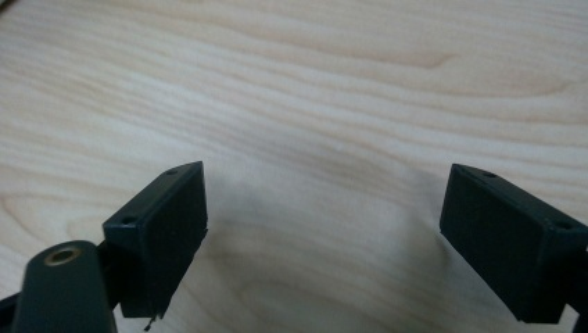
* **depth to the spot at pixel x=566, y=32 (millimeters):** 150
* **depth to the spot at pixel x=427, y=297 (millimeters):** 97
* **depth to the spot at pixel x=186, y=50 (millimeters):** 148
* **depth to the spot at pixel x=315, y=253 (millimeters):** 103
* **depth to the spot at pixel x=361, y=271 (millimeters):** 101
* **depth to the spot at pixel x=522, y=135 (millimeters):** 123
